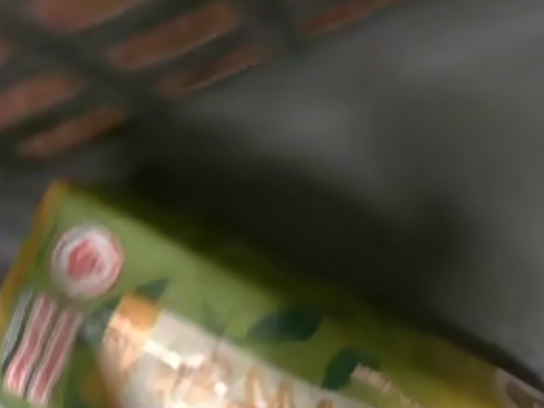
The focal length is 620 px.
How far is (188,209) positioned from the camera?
0.568 ft

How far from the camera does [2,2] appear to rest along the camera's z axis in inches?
3.99

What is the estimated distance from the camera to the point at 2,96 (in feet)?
0.42

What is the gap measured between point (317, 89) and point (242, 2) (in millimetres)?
44

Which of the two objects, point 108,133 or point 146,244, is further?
point 108,133

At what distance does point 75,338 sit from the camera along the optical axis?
0.459ft

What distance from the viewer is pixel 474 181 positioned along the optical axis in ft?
0.52

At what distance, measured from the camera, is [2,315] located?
0.479ft

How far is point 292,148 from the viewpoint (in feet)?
0.55

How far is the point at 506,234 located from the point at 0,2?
12.1 centimetres

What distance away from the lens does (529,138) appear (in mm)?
154

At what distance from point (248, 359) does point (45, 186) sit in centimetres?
8.1

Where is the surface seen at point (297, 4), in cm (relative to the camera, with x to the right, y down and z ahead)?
(0.6, -4.0, 13.0)

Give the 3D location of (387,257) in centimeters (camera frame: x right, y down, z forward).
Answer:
(3.1, 1.4, 16.4)

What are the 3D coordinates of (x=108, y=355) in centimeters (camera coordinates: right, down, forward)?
(-3.4, 3.2, 13.7)

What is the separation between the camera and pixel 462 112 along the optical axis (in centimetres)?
15.8

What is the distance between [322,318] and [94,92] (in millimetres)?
68

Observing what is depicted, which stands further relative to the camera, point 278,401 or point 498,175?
point 498,175

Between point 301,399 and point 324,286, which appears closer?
point 301,399

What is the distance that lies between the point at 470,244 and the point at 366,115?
0.04 meters

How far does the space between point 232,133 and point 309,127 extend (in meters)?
0.02
